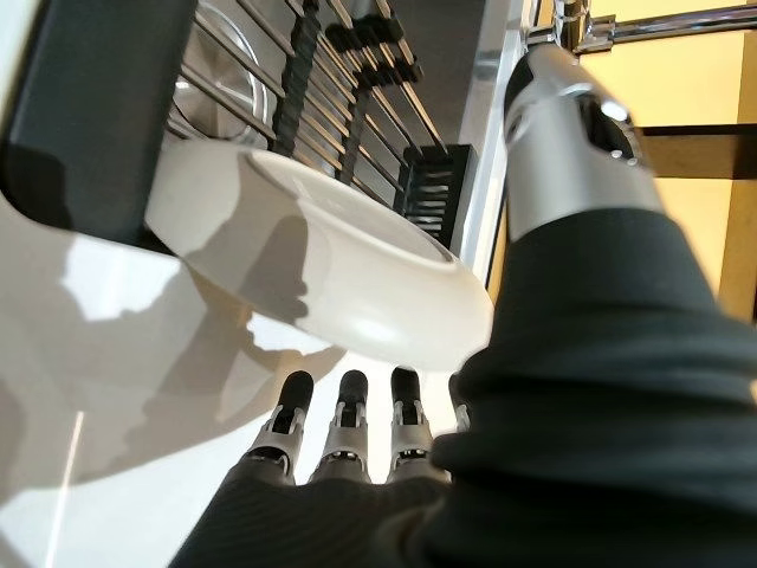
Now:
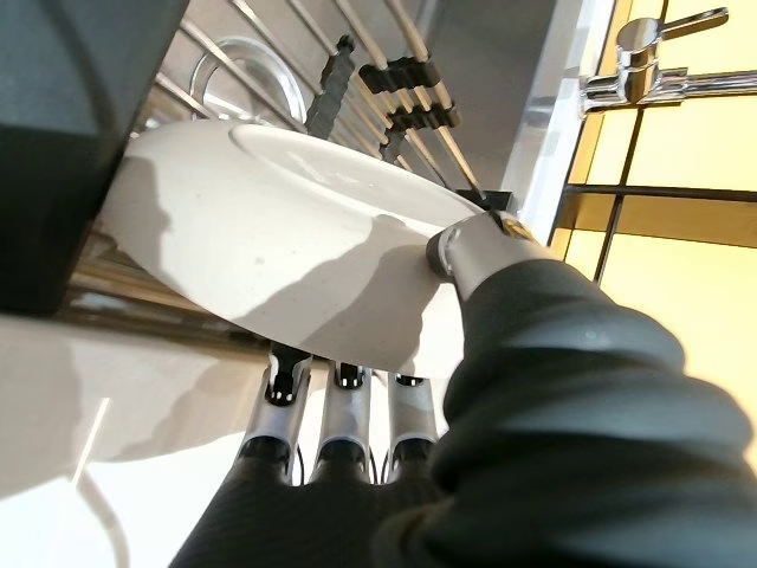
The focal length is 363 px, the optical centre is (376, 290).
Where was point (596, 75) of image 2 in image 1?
[535, 25]
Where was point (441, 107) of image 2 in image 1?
[405, 62]
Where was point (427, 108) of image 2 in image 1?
[392, 64]
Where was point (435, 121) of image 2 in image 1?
[399, 77]
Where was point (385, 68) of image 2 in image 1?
[350, 26]
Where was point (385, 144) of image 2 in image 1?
[353, 104]
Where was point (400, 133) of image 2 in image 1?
[367, 91]
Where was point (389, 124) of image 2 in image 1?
[356, 83]
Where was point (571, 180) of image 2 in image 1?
hidden
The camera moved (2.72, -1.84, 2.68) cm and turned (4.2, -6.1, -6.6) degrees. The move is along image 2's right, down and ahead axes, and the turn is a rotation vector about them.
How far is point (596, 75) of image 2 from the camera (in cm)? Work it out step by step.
In image 1: (535, 25)
Lens distortion: small
Without the rotation = (535, 25) rotated by (-4.2, 6.1, 6.6) degrees = (603, 72)
Shift in x = 603 - 596 = 7 px, too small to triangulate
Estimated depth: about 45.2 cm
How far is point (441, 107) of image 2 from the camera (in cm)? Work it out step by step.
In image 1: (405, 62)
Lens distortion: small
Without the rotation = (405, 62) rotated by (-4.2, 6.1, 6.6) degrees = (466, 101)
Shift in x = 466 - 441 = 25 px
Pixels from centre = 466 - 376 = 90 px
Depth = (focal length * move right - pixels from centre * move ahead) / shift = (363 * 2.72 - 90 * 2.68) / 25 = (987.36 - 241.2) / 25 = 746.16 / 25 = 29.8 cm
